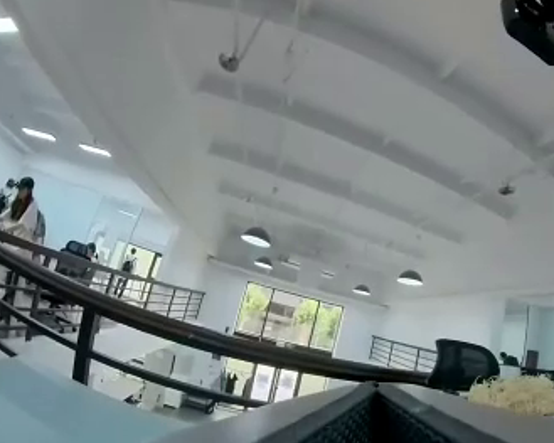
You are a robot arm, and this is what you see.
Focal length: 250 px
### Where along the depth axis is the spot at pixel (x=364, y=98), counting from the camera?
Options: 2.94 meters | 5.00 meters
2.94 meters

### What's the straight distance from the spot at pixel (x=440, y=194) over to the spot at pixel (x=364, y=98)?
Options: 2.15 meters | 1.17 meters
2.15 meters

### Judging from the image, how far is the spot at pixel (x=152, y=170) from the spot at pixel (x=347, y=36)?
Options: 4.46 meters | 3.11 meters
3.11 meters

